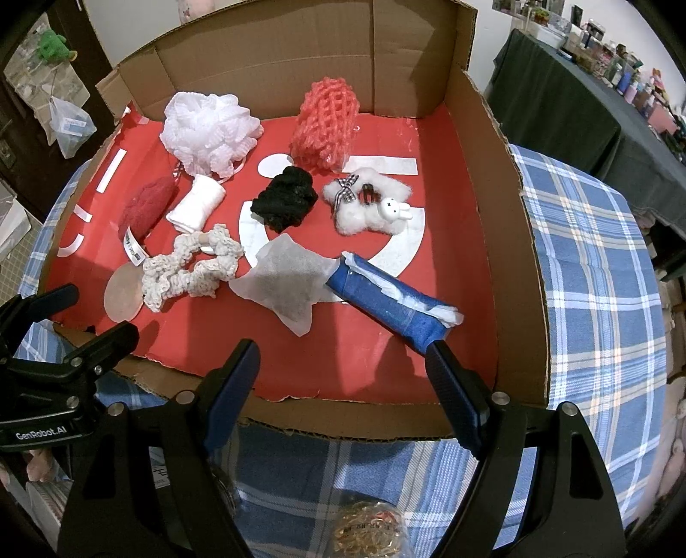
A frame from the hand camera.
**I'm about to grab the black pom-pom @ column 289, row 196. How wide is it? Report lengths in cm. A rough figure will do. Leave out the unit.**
5

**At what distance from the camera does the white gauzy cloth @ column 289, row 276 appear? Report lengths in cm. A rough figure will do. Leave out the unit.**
16

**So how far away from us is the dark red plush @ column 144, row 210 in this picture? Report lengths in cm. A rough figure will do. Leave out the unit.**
18

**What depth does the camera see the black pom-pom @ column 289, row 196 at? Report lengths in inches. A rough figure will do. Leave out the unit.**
6

